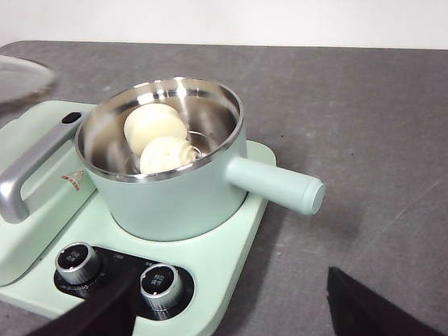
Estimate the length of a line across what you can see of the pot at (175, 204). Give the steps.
True size ≈ 16.0 cm
Opposite edges: (182, 78), (211, 228)
Size in pixels = √((211 - 182)² + (228 - 78)²) = 153 px
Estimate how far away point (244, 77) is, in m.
0.670
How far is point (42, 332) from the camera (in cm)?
8.2
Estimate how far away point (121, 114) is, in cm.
38.3
